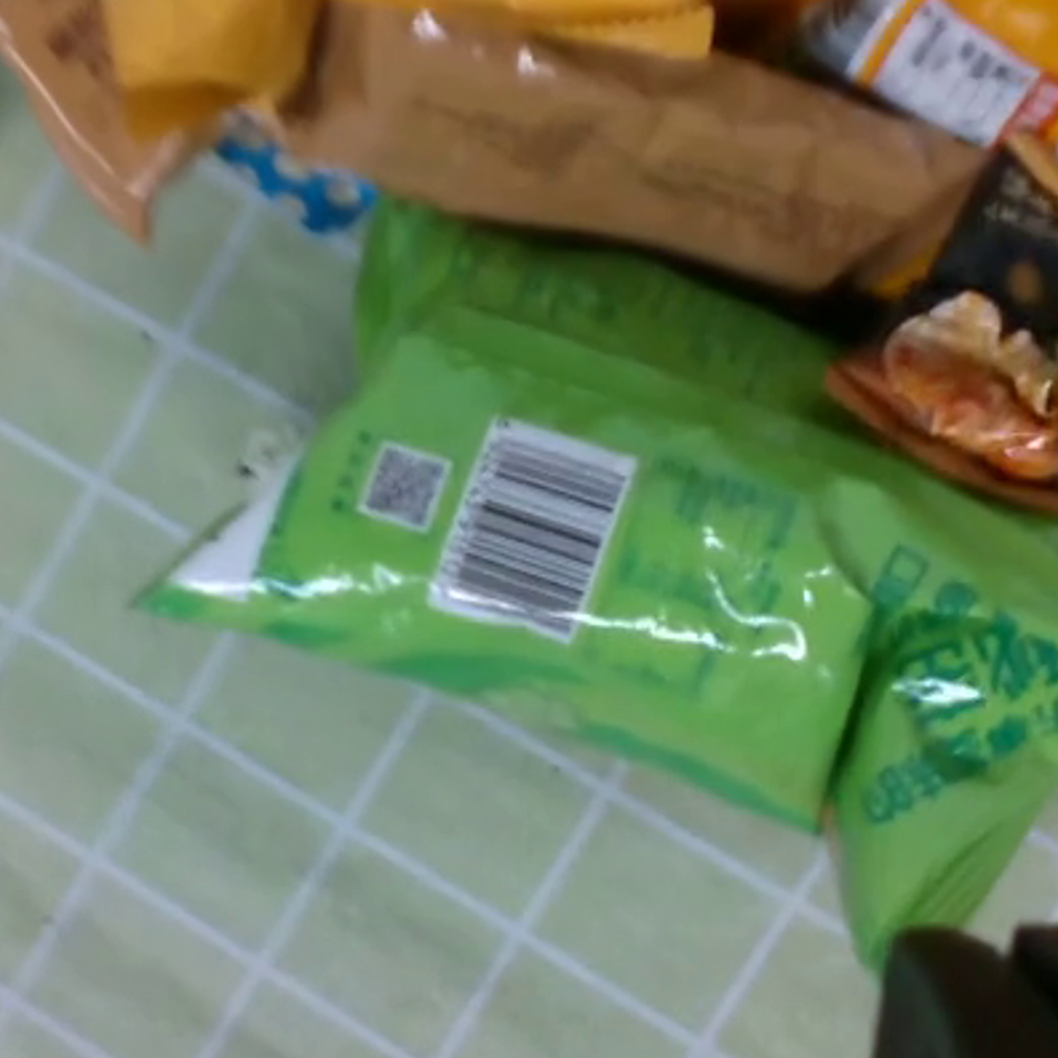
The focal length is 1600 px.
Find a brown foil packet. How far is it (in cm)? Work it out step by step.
Location: (725, 164)
Endpoints: (315, 72), (930, 211)
Span in the image = √((930 − 315)² + (211 − 72)²) = 631 px
Actual span ≈ 12.6 cm
Distance from the camera = focal length × actual span / span in the image = 1600 × 12.6 / 631 = 31.9 cm
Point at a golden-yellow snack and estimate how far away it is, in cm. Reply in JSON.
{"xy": [209, 17], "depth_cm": 27.7}
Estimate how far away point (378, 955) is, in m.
0.38
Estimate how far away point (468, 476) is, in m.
0.30
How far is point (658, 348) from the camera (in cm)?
32.1
